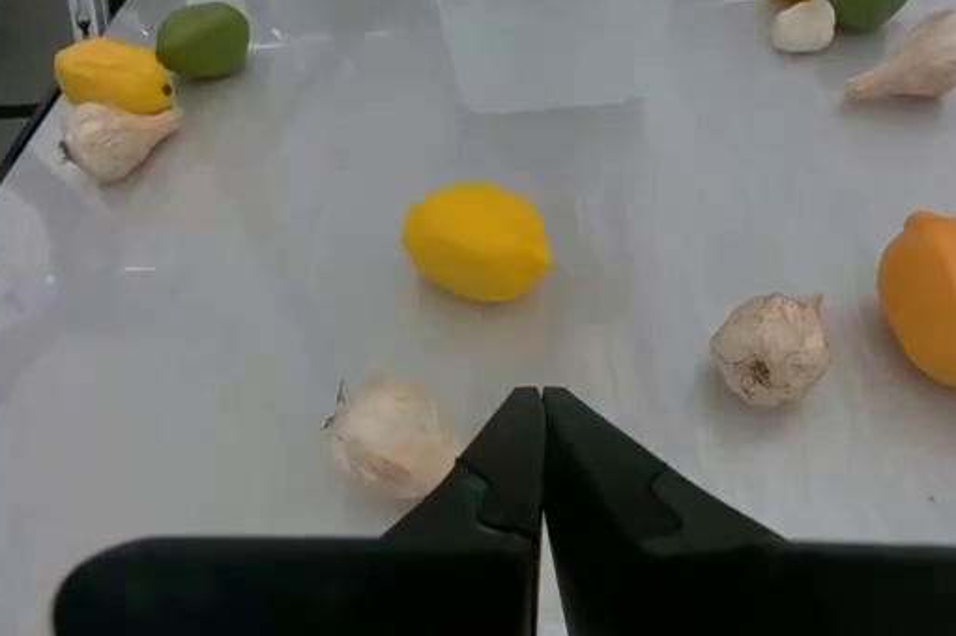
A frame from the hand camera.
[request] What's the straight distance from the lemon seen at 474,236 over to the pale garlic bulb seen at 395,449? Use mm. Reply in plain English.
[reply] Straight-line distance, the lemon seen at 474,236 to the pale garlic bulb seen at 395,449: 94 millimeters.
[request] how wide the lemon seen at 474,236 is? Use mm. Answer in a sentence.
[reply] A gripper closing on the lemon seen at 474,236 needs an opening of about 63 millimeters.
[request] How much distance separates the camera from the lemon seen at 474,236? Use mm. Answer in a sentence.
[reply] From the viewpoint of this photo, the lemon seen at 474,236 is 252 millimeters away.
